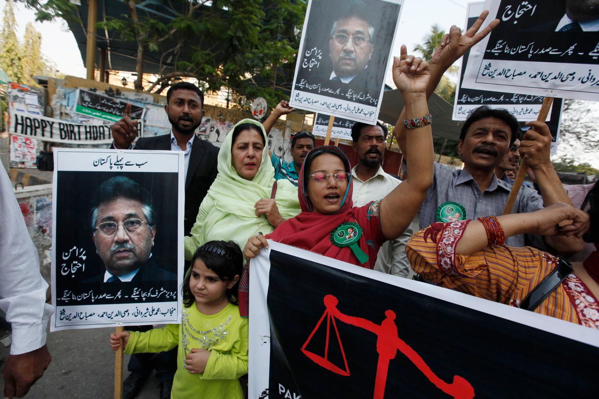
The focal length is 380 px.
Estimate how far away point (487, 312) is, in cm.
85.7
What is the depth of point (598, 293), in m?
0.888
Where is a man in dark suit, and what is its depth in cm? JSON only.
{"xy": [194, 195], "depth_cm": 188.1}
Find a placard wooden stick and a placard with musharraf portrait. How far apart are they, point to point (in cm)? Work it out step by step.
Placard wooden stick: at (523, 164), depth: about 120.0 cm
Placard with musharraf portrait: at (117, 238), depth: about 128.8 cm
Offset across the image: about 136.4 cm
Depth offset = 128.8 - 120.0 = 8.8 cm
Distance = sqrt(offset across the image^2 + depth offset^2) = sqrt(136.4^2 + 8.8^2) = 136.7 cm
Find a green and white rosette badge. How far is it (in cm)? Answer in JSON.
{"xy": [349, 239], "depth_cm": 116.5}
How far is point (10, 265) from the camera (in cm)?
102.3
